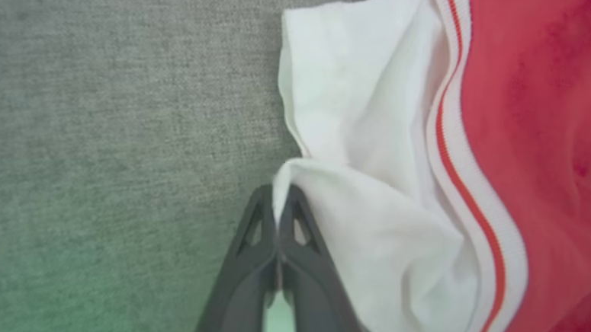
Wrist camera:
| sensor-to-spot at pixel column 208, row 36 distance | 0.105 m |
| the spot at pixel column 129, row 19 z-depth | 0.099 m |
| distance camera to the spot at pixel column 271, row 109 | 0.110 m |
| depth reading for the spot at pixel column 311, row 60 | 0.107 m |
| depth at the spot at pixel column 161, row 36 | 0.101 m |
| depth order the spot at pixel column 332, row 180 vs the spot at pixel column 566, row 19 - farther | the spot at pixel column 566, row 19 |
